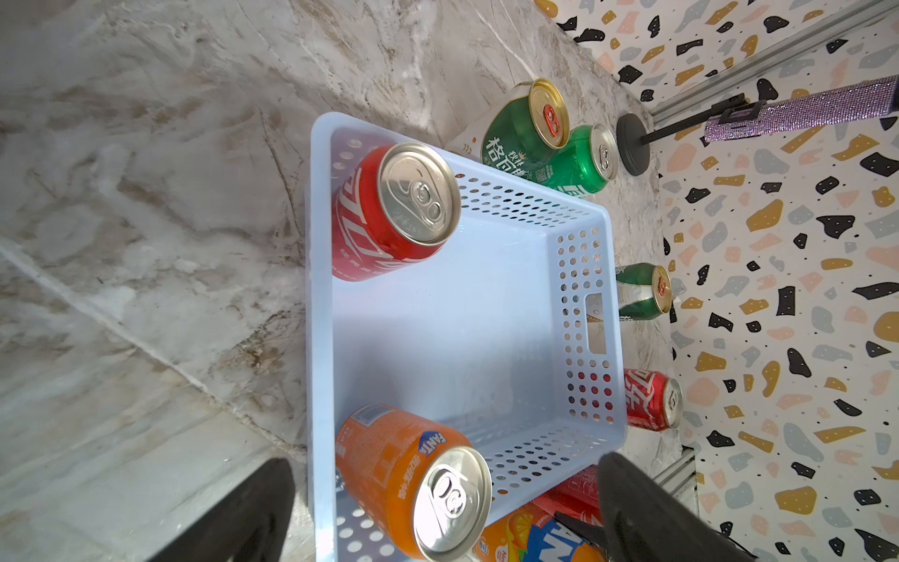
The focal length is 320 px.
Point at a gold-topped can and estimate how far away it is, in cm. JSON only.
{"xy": [522, 131], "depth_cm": 25.4}
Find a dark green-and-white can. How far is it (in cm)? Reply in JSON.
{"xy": [644, 284], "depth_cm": 35.7}
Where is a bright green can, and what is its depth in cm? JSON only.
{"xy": [582, 168], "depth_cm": 30.5}
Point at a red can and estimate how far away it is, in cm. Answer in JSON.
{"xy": [398, 203], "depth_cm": 16.6}
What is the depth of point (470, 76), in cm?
37.2
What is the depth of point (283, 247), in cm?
23.6
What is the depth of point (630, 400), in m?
0.368
